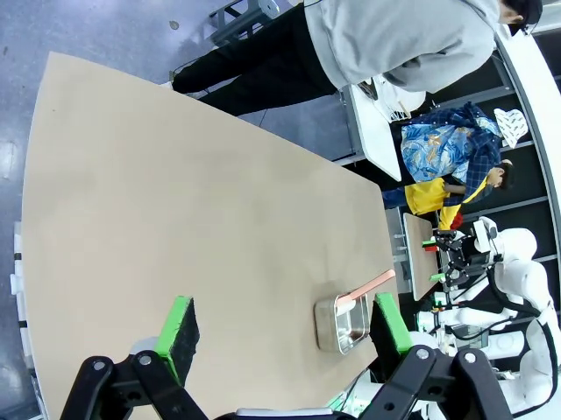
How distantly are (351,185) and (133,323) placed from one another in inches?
30.26

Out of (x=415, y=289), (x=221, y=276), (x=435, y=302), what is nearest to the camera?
(x=221, y=276)

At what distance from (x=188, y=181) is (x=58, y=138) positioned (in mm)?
196

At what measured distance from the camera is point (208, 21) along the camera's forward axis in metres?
1.885

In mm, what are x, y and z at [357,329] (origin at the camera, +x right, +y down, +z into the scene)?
(193, 286, 743)

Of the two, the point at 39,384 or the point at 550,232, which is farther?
the point at 550,232

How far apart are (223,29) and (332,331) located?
182.3cm

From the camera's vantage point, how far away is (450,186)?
1899 mm

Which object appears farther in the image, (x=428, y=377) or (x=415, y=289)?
(x=415, y=289)

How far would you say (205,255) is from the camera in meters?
0.441

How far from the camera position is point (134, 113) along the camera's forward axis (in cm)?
38.3

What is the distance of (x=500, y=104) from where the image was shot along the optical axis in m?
3.192

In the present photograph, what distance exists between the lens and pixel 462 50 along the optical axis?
0.732m

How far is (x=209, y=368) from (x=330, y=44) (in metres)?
0.909

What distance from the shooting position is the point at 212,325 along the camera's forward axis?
0.423m

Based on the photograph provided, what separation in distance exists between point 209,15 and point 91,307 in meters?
2.225

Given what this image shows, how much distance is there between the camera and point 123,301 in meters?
0.323

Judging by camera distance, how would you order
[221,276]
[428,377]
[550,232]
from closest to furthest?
[428,377] < [221,276] < [550,232]

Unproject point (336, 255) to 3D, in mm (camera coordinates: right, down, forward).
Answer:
(140, 100, 778)

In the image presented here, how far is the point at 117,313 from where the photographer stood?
31.3 cm

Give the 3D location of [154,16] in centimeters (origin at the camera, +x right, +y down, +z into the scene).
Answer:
(-72.3, -115.1, 148.8)

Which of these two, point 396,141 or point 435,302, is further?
point 435,302

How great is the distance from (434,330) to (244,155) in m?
1.966
